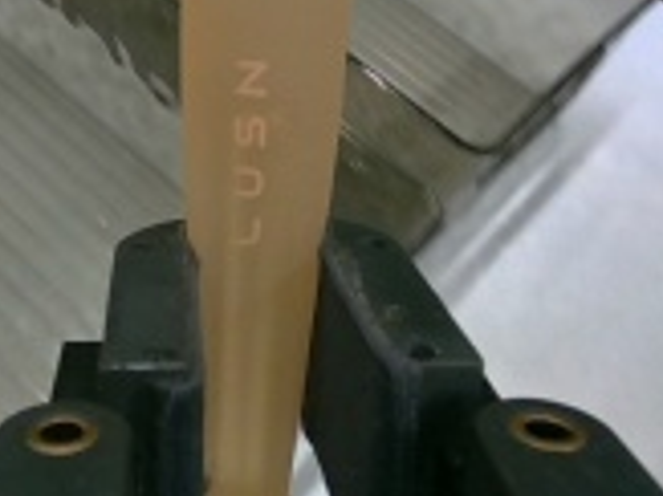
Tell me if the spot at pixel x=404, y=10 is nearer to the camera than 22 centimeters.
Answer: No
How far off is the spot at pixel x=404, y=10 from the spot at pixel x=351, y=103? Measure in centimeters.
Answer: Straight line: 16.2 centimeters.
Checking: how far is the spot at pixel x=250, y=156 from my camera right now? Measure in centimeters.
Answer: 8.3 centimeters or so.
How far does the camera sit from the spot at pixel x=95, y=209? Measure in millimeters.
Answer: The depth is 315 millimeters.
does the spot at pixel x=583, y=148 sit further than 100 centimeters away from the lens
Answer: No
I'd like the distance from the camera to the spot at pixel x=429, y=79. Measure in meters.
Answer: Somewhere near 0.421 meters.
